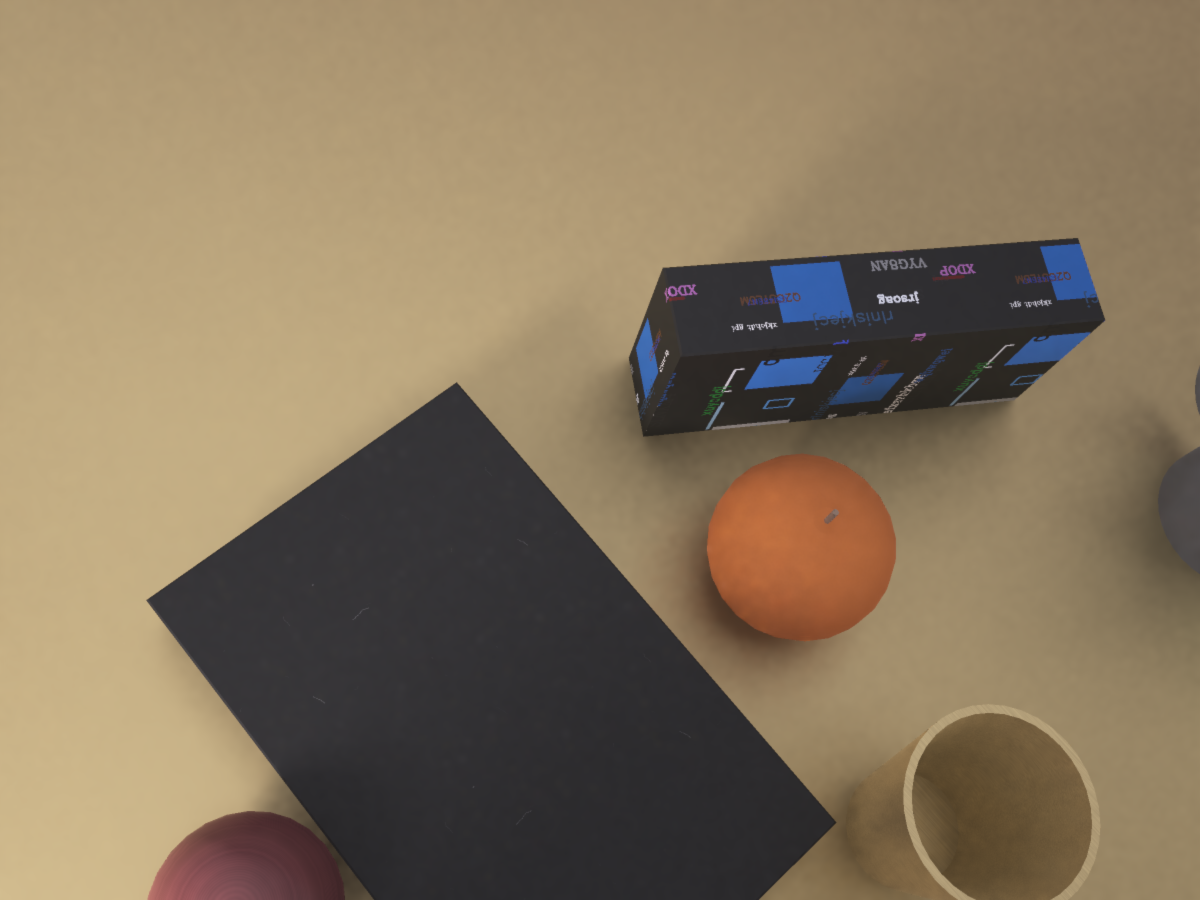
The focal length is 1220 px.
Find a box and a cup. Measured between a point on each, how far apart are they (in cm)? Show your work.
Box: pixel (857, 333), depth ≈ 48.2 cm
Cup: pixel (979, 812), depth ≈ 48.3 cm
Offset across the image ≈ 19.6 cm
Depth offset = 48.3 - 48.2 = 0.1 cm
Distance = √(offset across the image² + depth offset²) = √(19.6² + 0.1²) = 19.6 cm
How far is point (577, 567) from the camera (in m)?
0.48
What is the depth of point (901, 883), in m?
0.45
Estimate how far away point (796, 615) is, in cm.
47.0
